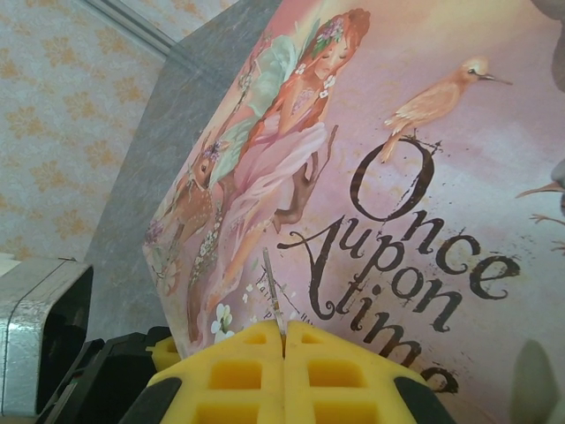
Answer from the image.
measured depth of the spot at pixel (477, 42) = 100 mm
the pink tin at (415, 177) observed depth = 94 mm
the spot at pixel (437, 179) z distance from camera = 89 mm
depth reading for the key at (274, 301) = 118 mm
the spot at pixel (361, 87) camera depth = 124 mm
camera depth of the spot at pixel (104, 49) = 657 mm
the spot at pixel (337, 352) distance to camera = 74 mm
